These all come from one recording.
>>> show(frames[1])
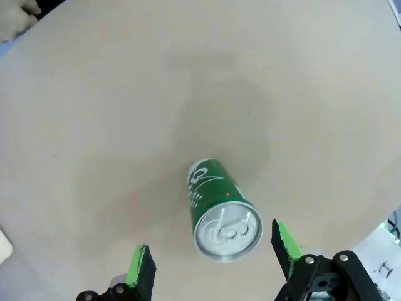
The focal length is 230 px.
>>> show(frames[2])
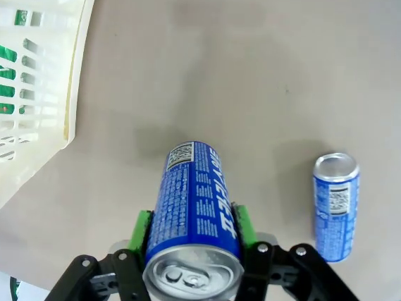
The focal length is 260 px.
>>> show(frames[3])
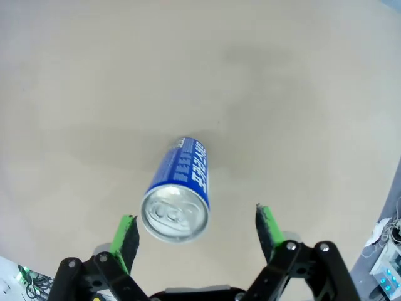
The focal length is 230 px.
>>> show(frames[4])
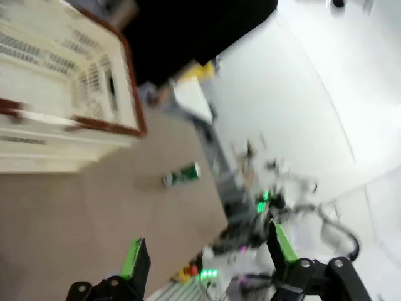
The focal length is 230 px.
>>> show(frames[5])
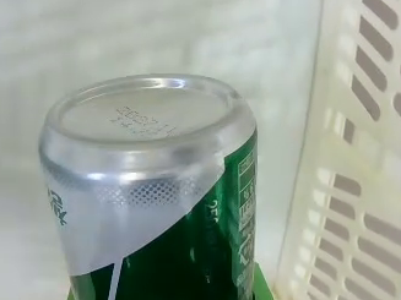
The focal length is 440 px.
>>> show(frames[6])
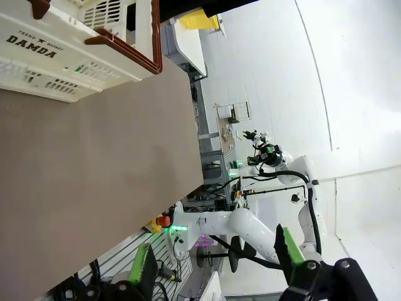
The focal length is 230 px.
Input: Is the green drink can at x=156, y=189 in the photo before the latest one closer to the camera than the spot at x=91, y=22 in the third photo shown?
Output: Yes.
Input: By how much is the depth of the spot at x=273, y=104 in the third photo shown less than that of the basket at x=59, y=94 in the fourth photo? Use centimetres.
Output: 22
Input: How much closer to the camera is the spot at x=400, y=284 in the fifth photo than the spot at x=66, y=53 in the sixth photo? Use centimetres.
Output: 6
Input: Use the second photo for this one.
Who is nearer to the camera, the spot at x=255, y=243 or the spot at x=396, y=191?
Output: spot at x=255, y=243
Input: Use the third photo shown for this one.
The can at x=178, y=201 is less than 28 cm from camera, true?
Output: Yes.
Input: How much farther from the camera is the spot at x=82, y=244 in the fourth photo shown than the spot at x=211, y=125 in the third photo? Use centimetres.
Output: 15
